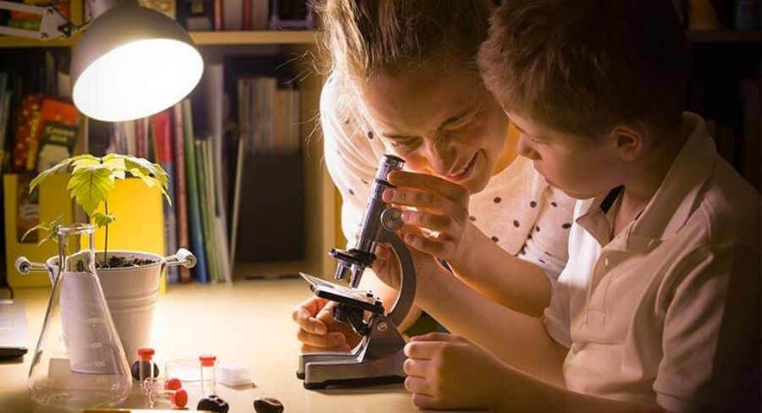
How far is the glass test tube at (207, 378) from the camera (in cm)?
156.2
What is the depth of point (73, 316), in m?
1.503
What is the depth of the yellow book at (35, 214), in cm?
223.2
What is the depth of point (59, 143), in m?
2.242
